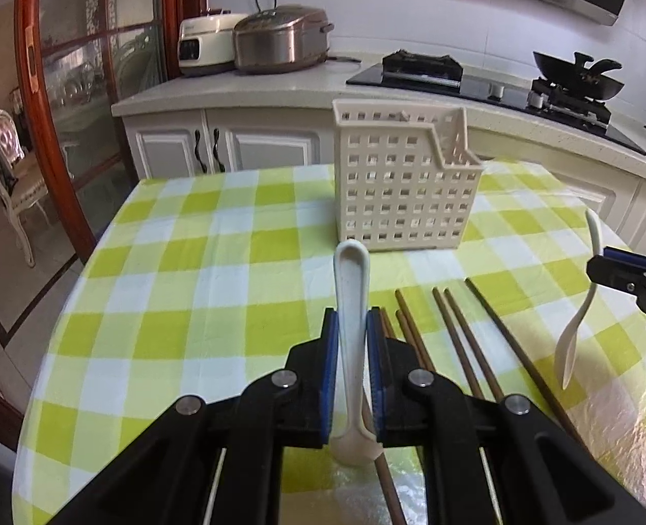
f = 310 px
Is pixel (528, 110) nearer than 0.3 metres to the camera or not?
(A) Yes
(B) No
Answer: B
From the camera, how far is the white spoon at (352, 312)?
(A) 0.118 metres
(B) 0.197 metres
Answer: A
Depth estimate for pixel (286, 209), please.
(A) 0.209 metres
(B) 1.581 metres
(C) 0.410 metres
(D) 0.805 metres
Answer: C
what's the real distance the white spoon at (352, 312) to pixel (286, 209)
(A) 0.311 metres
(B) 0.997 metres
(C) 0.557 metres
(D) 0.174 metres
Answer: A
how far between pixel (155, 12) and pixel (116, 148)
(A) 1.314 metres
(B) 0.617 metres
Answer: B
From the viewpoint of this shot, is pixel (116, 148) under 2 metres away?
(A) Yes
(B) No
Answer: A
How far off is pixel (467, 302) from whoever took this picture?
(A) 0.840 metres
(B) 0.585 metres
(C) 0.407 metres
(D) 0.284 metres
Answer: D
